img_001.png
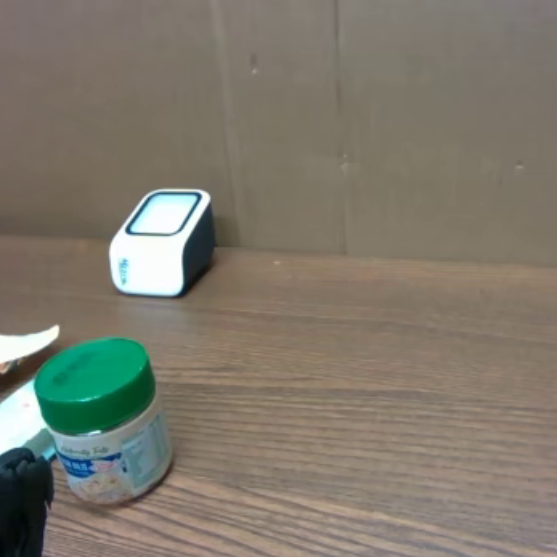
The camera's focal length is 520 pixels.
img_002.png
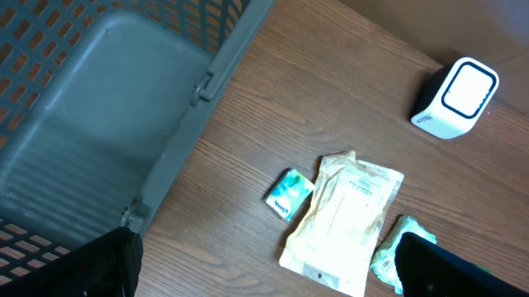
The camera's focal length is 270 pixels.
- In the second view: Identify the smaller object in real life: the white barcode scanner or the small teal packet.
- The small teal packet.
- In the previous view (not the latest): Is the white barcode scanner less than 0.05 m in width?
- Nope.
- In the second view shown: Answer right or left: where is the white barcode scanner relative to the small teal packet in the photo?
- Right.
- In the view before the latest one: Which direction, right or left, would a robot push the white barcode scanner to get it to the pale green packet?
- Left.
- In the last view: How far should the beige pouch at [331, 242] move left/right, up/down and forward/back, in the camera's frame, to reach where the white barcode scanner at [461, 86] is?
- Right by 0.230 m / up by 0.262 m / forward by 0.022 m.
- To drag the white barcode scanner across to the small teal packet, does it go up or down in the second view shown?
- Down.
